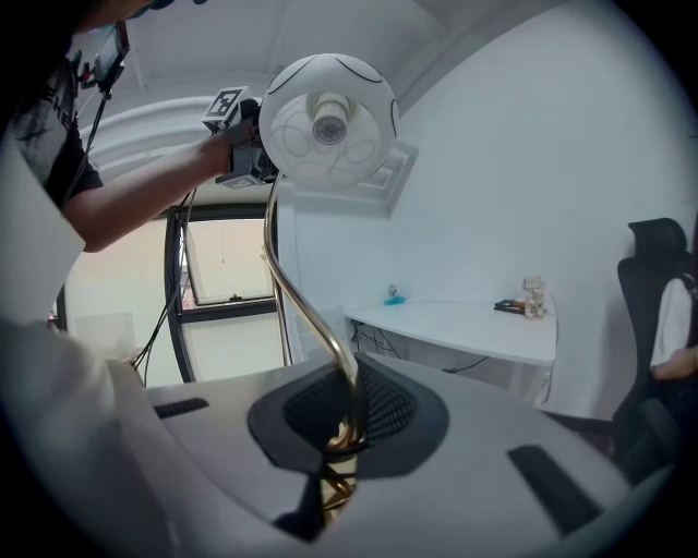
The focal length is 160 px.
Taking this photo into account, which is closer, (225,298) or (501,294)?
(501,294)

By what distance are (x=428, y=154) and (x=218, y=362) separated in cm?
246.3

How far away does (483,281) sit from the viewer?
34.15 inches

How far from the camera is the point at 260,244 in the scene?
1340mm

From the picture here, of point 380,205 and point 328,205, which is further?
point 380,205

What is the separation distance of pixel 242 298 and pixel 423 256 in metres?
1.555

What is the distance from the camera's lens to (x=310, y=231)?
1.148 m

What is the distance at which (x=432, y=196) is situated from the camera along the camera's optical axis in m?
1.123

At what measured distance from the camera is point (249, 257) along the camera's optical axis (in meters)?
1.300

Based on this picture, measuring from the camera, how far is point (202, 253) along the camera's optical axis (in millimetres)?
1123

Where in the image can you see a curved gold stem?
[309, 311]

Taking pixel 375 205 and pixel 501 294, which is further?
pixel 375 205

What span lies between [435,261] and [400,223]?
18.70 inches

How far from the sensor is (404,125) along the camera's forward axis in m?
1.215

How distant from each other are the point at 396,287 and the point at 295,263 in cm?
91.8

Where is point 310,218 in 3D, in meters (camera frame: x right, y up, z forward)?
(-0.295, 0.423, 1.152)

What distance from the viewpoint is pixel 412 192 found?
49.80 inches

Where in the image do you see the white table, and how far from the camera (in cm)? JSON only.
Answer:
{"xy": [458, 328], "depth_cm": 59.3}

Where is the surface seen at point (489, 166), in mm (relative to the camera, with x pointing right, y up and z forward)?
(865, 689, 731)

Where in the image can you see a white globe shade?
(327, 120)
